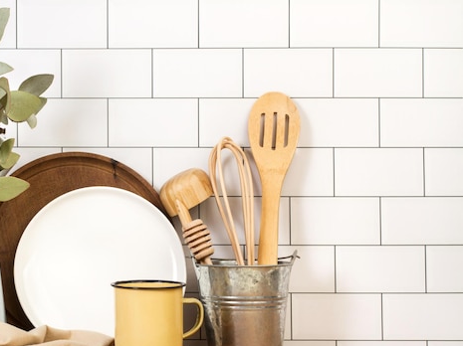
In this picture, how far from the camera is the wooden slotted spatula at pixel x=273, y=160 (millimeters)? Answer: around 1461mm
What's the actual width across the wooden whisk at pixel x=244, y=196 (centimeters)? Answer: around 4.7cm
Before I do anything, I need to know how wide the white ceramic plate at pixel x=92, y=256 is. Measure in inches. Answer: around 8.4in
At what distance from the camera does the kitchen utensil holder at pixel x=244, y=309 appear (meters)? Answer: around 1.352m
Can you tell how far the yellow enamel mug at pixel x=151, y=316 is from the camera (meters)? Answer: around 1.299m
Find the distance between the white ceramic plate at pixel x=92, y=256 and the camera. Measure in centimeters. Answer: around 146.3cm
